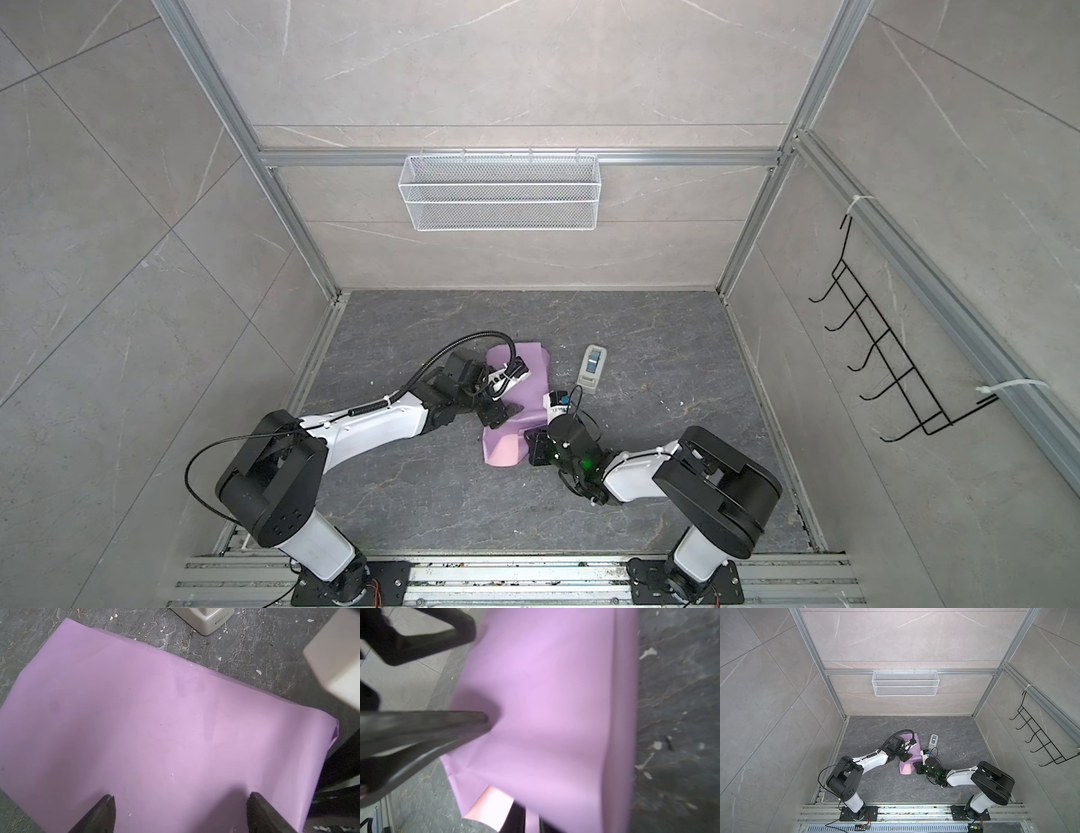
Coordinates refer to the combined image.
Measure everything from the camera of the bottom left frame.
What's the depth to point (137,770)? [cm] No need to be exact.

11

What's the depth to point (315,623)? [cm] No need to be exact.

20

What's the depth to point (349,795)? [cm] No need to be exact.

10

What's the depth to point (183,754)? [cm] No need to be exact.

11

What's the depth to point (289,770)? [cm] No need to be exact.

10

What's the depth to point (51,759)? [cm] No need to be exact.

12

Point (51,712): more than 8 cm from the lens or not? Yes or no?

Yes.

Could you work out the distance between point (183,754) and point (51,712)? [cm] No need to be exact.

10

